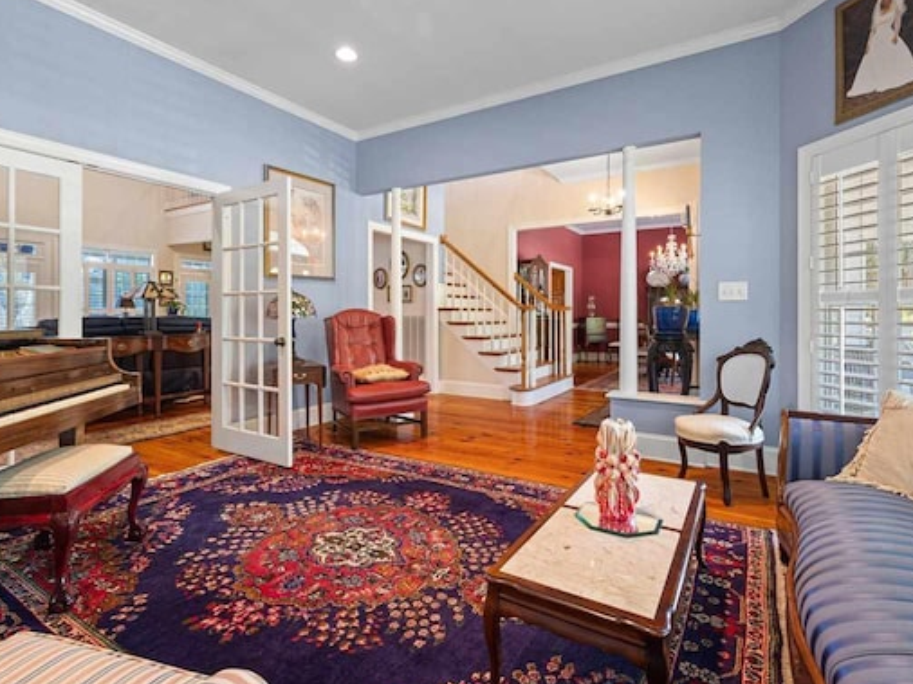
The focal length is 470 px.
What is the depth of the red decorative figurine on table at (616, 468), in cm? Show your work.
Opposite edges: (616, 419), (616, 531)
Real span: about 35.1 cm
Span in the image = 531 - 419 = 112 px
Depth = focal length * real span / span in the image = 470 * 35.1 / 112 = 147.3 cm
